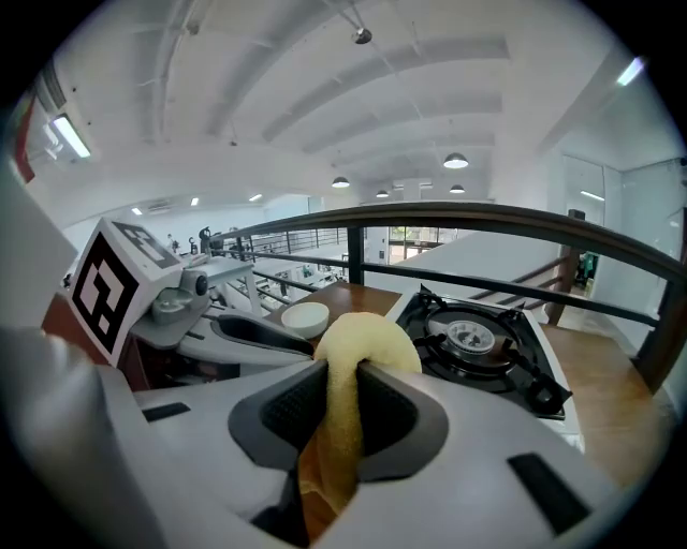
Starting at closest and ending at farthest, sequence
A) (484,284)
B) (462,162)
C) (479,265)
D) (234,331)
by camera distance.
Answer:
(234,331) < (484,284) < (479,265) < (462,162)

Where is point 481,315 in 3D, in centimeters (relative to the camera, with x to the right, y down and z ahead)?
(23.0, 6.1, 21.4)

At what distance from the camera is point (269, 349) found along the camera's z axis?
11.6 centimetres

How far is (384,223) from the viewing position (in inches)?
21.49

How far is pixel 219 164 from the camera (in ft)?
10.143

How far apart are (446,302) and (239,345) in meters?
0.292

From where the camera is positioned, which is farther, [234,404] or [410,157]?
[410,157]

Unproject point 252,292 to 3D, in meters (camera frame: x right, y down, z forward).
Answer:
(-0.662, 0.098, 1.109)

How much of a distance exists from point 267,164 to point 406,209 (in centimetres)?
534.2

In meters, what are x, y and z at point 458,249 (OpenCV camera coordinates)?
(1.433, -0.365, 1.712)

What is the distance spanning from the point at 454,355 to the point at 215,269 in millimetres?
1360

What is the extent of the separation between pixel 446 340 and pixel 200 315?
0.871ft

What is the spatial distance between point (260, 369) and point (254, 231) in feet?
4.372

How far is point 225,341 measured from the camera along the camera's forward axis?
0.097 metres

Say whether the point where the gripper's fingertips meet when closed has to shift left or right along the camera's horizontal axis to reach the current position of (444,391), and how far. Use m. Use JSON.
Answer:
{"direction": "right", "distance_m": 0.054}

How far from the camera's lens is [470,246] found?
1.619m

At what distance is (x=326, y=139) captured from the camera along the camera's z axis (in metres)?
3.825

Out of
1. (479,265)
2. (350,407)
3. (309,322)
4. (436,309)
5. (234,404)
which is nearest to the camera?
(234,404)

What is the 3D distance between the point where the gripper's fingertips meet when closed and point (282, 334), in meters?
0.068

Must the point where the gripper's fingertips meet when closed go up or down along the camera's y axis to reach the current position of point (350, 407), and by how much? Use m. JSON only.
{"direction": "down", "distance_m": 0.035}

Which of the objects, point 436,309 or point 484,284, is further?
point 484,284

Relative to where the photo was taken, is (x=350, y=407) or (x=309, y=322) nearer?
(x=350, y=407)

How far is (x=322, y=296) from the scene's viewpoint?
52.3cm

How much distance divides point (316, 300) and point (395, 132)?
5164 millimetres

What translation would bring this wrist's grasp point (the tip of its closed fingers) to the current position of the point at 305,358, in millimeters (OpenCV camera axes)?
(-23, 12, 16)

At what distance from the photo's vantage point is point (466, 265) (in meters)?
1.674

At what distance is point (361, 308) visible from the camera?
0.431 metres
